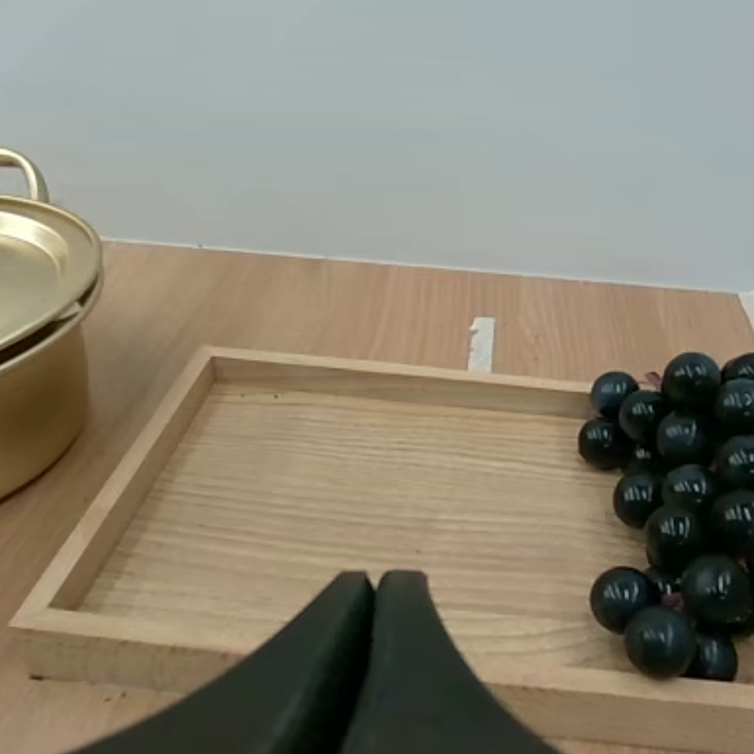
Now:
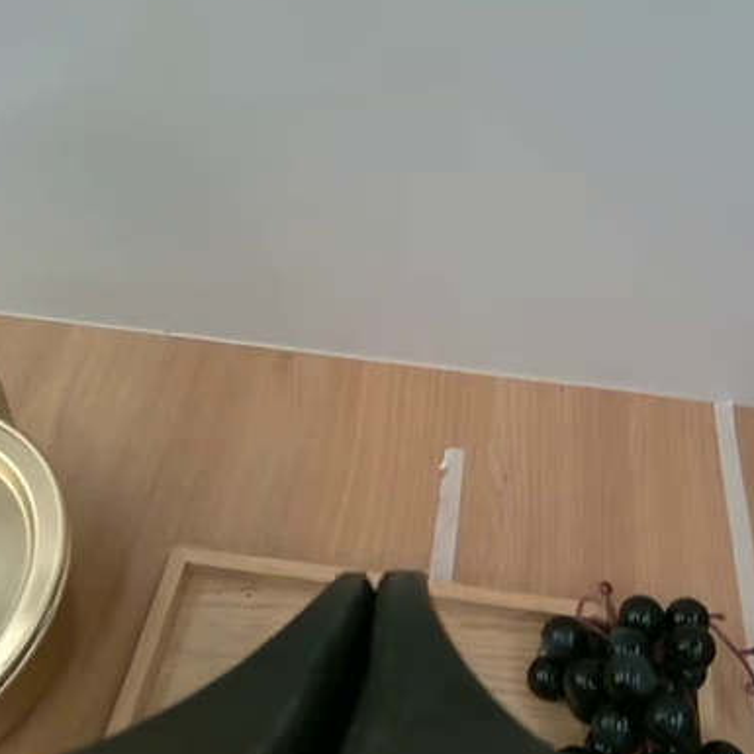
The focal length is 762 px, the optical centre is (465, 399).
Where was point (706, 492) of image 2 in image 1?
[743, 348]
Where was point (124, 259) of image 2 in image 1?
[170, 152]
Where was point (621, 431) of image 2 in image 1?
[650, 310]
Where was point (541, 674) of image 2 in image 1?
[593, 434]
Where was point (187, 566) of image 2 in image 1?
[212, 362]
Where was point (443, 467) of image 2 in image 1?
[473, 328]
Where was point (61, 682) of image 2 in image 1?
[67, 466]
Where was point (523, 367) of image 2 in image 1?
[548, 262]
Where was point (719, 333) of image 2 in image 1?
[736, 200]
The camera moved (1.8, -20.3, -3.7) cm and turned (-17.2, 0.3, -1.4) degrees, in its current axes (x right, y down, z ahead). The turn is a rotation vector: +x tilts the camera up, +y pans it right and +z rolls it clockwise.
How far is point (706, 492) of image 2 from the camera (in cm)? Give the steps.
In image 1: (743, 348)
Lens distortion: small
Without the rotation = (743, 348) rotated by (17.2, -0.3, 1.4) degrees = (761, 114)
Disparity in y = 114 − 492 = -378 px
Pixels from centre = 114 − 399 = -285 px
Depth = (focal length × move down − pixels from centre × move ahead) ÷ disparity = (762 × (-20.3) − (-285) × (-3.7)) ÷ (-378) = (-15468.6 − 1054.5) ÷ (-378) = -16523.1 ÷ (-378) = 43.7 cm
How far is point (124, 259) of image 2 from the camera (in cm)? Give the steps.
In image 1: (170, 152)
Lens distortion: small
Without the rotation = (170, 152) rotated by (17.2, -0.3, 1.4) degrees = (126, -148)
Disparity in y = -148 − 259 = -407 px
Pixels from centre = -148 − 399 = -547 px
Depth = (focal length × move down − pixels from centre × move ahead) ÷ disparity = (762 × (-20.3) − (-547) × (-3.7)) ÷ (-407) = (-15468.6 − 2023.9) ÷ (-407) = -17492.5 ÷ (-407) = 43.0 cm
